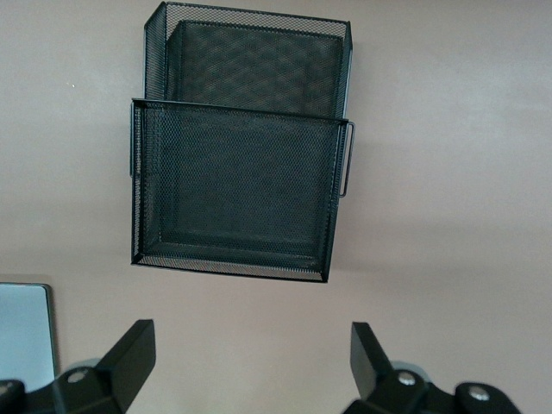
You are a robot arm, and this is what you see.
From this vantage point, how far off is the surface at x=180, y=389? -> 61.9 cm
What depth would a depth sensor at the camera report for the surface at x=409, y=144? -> 52.9 cm
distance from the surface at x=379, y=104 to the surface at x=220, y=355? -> 51.1 cm
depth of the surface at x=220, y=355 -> 60.3 cm
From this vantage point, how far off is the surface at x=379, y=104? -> 51.8 cm
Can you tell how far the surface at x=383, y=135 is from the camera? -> 52.7 cm
